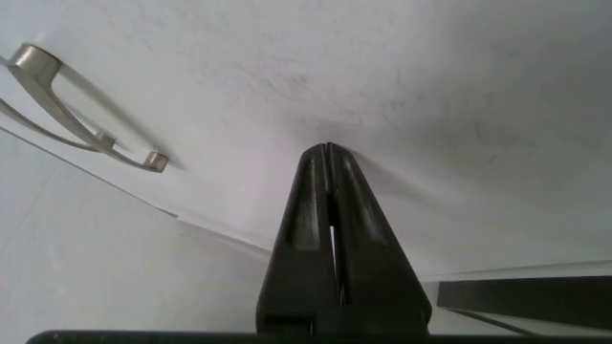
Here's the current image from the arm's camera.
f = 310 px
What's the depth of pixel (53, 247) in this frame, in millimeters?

940 millimeters

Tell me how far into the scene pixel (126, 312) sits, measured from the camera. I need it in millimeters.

878 millimeters

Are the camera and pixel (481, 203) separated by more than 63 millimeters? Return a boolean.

True

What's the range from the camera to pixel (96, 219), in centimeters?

96.5 centimeters

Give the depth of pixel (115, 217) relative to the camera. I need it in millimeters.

966 millimeters

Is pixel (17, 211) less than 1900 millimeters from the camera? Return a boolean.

True

